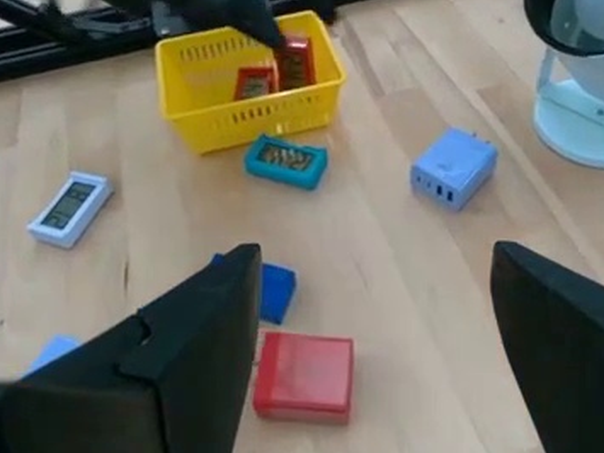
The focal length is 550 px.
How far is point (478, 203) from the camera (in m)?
0.432
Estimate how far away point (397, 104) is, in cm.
51.4
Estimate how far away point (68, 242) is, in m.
0.421
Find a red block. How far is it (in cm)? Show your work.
Location: (305, 378)
Opposite edges: (300, 420), (308, 335)
Size in the image = sqrt((308 - 300)^2 + (420 - 335)^2) = 85 px
Physical size ≈ 4.8 cm
Depth = focal length * physical size / size in the image = 550 * 4.8 / 85 = 31.1 cm
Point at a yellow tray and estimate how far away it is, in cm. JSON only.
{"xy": [232, 108], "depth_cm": 44.4}
